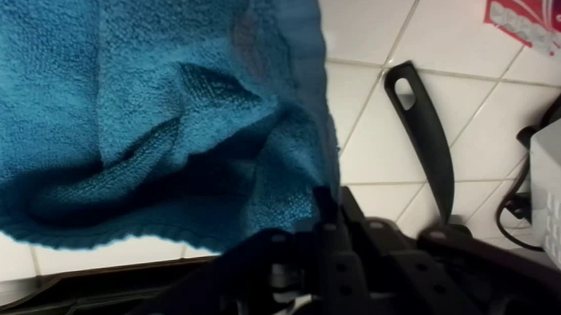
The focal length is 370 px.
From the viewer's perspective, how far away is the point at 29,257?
0.270m

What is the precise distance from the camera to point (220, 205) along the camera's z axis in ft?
0.788

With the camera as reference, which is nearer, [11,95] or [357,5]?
[11,95]

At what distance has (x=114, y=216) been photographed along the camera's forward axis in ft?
0.776

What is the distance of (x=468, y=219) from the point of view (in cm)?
44.5

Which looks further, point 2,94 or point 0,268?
point 0,268

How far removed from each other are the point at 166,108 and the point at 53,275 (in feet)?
0.618

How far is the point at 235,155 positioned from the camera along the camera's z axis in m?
0.237

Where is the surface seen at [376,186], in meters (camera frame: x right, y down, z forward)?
(0.086, 0.026, 0.342)

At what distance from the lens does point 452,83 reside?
28.0cm

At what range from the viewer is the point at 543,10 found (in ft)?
0.647

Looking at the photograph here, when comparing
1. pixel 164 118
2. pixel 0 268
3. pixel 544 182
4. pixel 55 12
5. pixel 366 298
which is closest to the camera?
pixel 366 298

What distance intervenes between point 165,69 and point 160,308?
140 millimetres

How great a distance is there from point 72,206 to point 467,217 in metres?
0.408

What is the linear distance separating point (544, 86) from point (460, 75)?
94 millimetres

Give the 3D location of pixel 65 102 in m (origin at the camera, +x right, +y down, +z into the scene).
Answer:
(-0.114, -0.029, 0.194)

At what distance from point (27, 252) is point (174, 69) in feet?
0.617

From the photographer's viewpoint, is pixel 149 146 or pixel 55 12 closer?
pixel 55 12

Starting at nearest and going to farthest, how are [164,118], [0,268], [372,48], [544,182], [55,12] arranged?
[55,12], [164,118], [372,48], [0,268], [544,182]

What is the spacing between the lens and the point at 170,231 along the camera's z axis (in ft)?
0.750

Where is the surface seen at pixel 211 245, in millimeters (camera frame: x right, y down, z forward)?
(-43, 55, 228)

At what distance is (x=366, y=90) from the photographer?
0.259m

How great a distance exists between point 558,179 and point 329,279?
1.006ft
